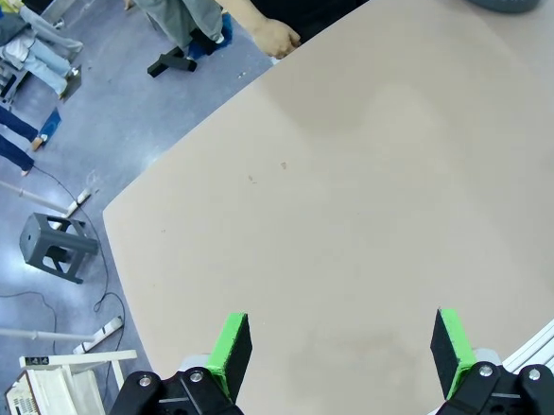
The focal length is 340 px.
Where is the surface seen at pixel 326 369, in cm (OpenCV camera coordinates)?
(6.4, 20.9, 40.6)

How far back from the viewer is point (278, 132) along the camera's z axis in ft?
1.755

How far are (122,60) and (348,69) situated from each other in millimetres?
2562

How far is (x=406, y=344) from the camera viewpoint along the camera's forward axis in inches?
14.80

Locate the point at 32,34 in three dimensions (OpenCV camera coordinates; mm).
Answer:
(-2180, -1534, 2193)

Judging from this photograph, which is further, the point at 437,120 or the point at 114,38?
the point at 114,38

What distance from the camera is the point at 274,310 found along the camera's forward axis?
45.7 cm

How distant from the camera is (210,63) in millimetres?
1967

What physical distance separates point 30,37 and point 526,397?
344.7 centimetres

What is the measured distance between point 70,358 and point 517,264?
1695mm

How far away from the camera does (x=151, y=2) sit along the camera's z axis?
5.208ft

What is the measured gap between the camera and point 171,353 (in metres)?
0.501

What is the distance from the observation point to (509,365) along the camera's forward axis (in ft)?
1.025

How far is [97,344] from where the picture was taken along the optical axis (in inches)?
65.70

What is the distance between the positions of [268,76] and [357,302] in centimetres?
40.7

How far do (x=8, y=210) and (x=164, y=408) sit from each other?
3.617 meters

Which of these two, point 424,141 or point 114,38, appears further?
point 114,38

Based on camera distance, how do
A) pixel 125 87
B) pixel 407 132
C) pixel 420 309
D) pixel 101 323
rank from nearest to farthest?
pixel 420 309, pixel 407 132, pixel 101 323, pixel 125 87

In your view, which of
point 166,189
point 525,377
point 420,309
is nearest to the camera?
point 525,377

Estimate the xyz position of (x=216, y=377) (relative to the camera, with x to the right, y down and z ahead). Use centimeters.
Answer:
(-1.9, 5.3, 9.6)

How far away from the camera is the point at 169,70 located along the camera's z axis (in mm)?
2101

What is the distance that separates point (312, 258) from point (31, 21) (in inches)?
136.44

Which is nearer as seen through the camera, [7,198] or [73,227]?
[73,227]
